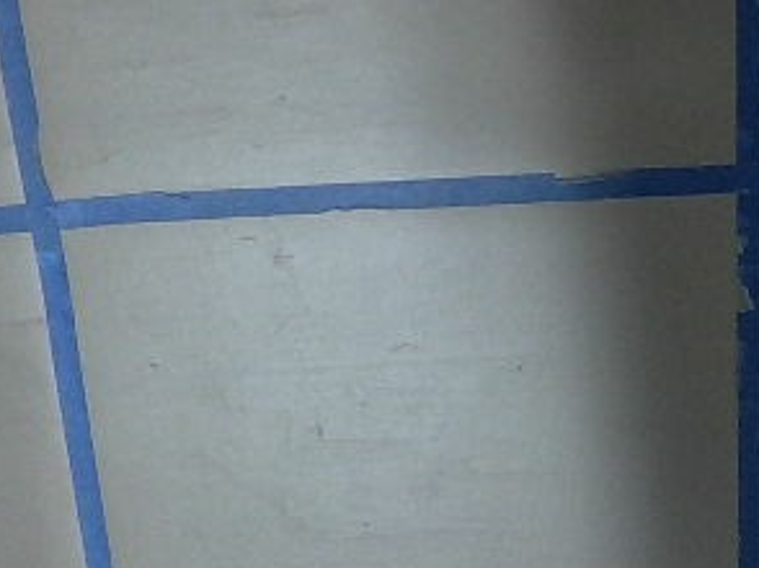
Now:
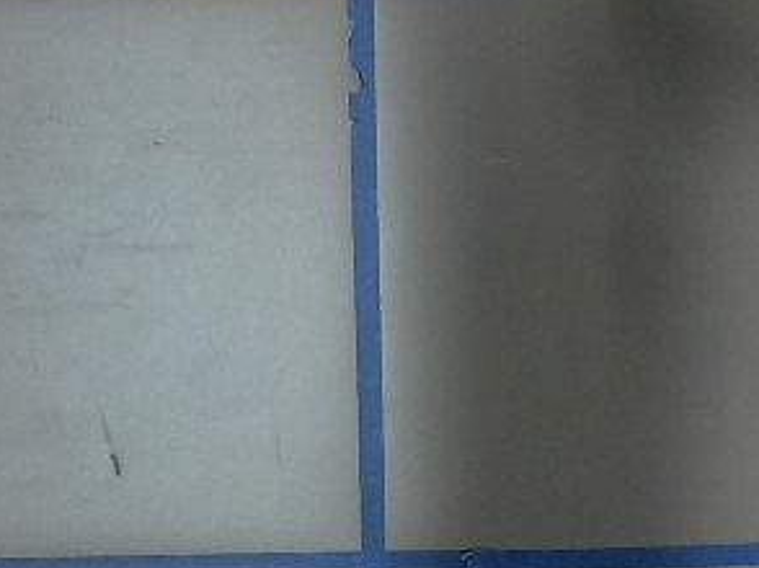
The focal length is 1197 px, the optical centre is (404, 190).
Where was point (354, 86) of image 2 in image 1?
[744, 304]
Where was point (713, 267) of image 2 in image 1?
out of view
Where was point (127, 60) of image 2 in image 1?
[489, 283]
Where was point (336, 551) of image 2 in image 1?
out of view
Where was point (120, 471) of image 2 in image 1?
out of view
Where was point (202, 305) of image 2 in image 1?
[569, 533]
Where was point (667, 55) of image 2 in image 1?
out of view
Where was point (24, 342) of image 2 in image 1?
out of view
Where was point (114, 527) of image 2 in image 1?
out of view
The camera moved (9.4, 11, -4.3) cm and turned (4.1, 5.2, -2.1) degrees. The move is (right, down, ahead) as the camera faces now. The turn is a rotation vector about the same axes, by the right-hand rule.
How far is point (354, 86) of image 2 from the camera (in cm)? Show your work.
In image 1: (744, 304)
Lens distortion: small
Corrected for the turn = (744, 304) rotated by (-4.1, -5.2, 2.1) degrees = (626, 398)
Parallax in y = 398 − 86 = 312 px
Pixels from centre = 398 − 190 = 208 px
Depth = (focal length × move down − pixels from centre × move ahead) / parallax = (1197 × 11 − 208 × (-4.3)) / 312 = (13167 − (-894.4)) / 312 = 14061.4 / 312 = 45.1 cm
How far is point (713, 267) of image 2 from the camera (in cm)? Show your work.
In image 1: out of view, so can't triangulate
Estimated depth ≈ 46.3 cm
